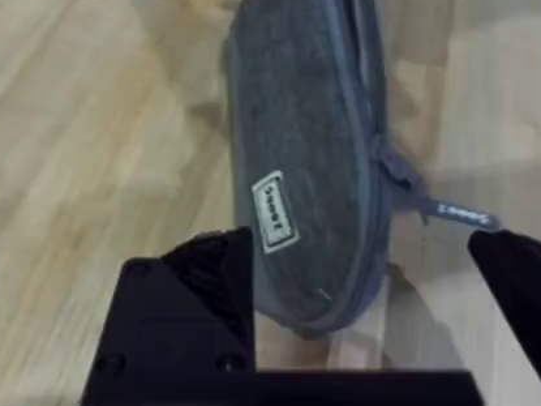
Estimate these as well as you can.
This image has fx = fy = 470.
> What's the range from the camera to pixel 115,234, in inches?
About 10.1 in.
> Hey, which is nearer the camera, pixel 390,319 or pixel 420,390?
Should be pixel 420,390.
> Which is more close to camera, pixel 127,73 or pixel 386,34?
Should be pixel 127,73.
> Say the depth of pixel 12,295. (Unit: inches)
I'd estimate 9.1 in.
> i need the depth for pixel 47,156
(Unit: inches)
10.6 in, roughly.
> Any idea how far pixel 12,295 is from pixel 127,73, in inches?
Approximately 6.1 in.
